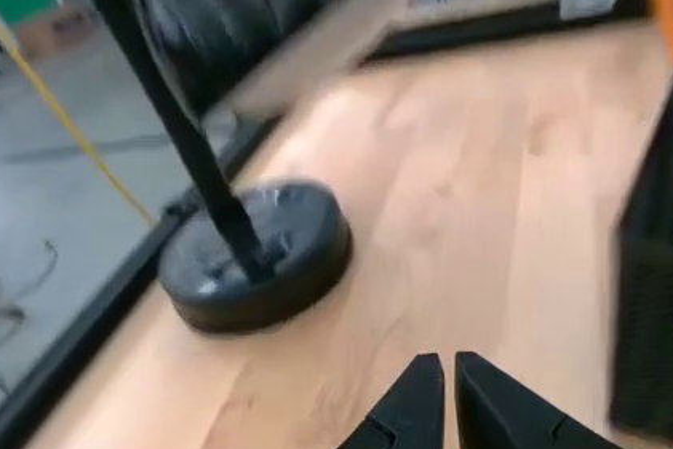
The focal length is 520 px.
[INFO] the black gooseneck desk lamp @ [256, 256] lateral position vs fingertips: 9.5 centimeters to the left
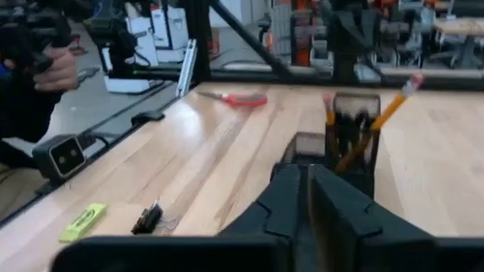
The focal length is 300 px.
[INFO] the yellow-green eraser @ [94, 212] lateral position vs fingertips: 20.5 centimeters to the left
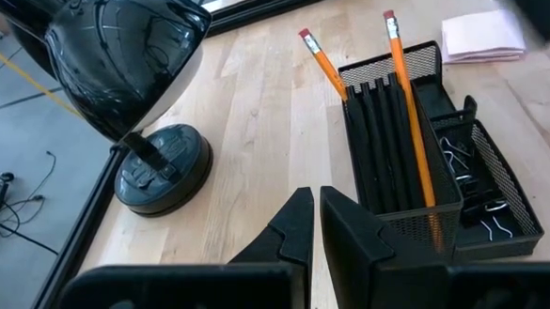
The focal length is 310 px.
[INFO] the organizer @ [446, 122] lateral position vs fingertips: 14.2 centimeters to the right
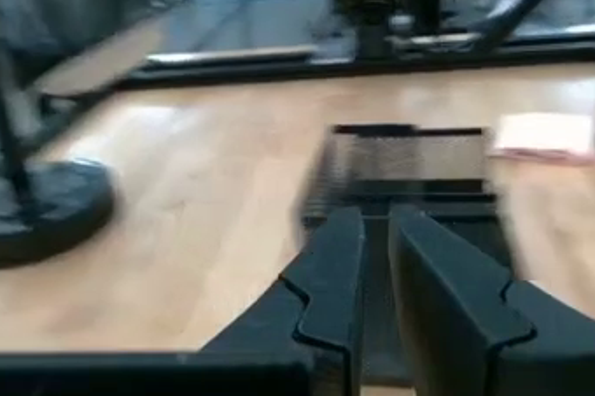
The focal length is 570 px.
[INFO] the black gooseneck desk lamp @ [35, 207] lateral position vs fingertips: 23.5 centimeters to the left
